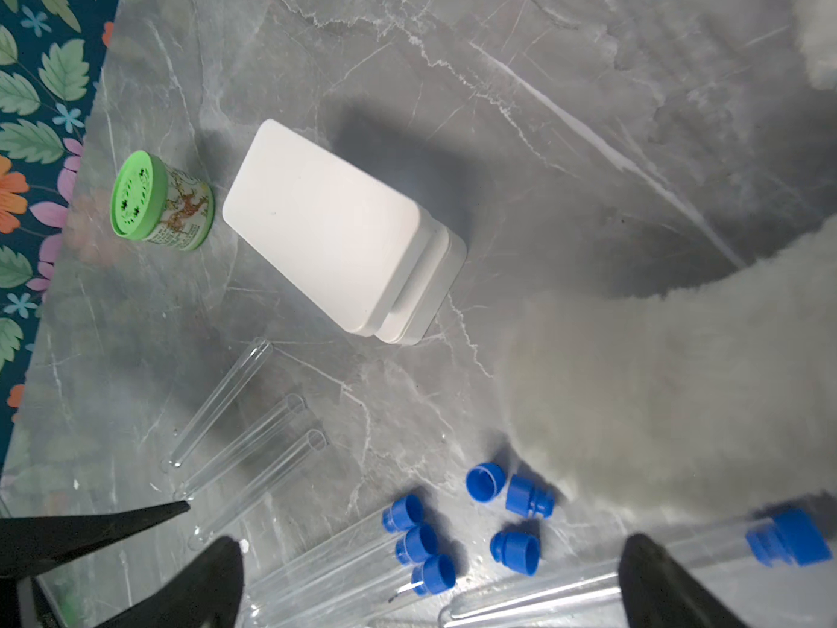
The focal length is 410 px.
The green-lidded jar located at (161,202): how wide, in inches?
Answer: roughly 3.3 inches
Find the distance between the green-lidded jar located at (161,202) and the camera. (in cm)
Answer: roughly 31.8 centimetres
